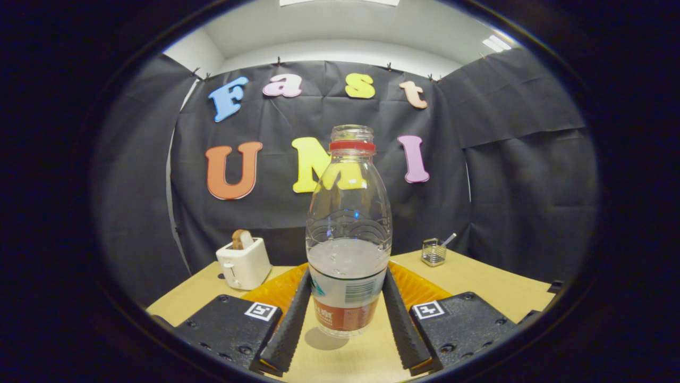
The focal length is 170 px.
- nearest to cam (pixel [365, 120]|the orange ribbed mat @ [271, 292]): The orange ribbed mat @ [271, 292]
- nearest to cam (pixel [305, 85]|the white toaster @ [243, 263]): The white toaster @ [243, 263]
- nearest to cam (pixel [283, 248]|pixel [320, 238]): Pixel [320, 238]
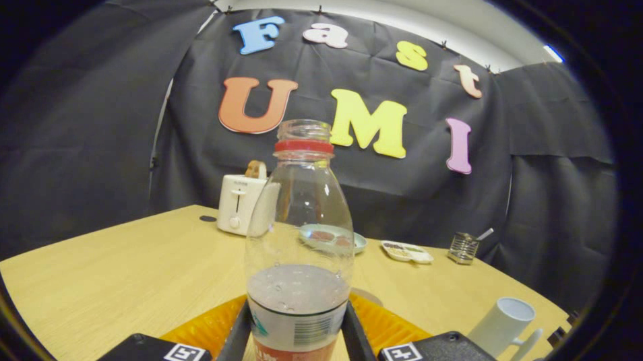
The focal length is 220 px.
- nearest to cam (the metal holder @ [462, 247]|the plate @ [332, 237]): The plate
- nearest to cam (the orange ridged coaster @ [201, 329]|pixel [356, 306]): The orange ridged coaster @ [201, 329]
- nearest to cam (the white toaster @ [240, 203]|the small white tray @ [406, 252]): The white toaster
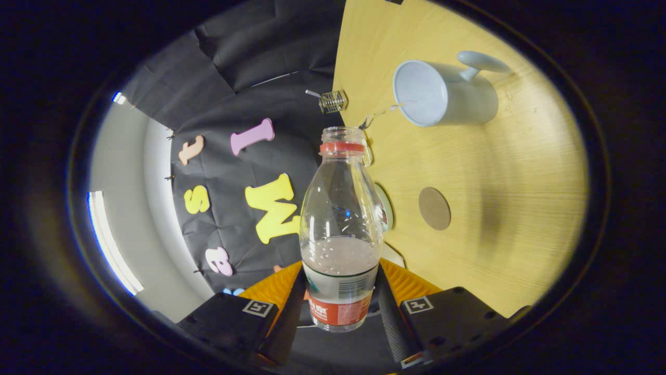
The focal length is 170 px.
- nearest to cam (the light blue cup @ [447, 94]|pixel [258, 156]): The light blue cup @ [447, 94]
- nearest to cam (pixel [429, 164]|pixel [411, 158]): Pixel [429, 164]
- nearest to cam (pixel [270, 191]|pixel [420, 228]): Pixel [420, 228]
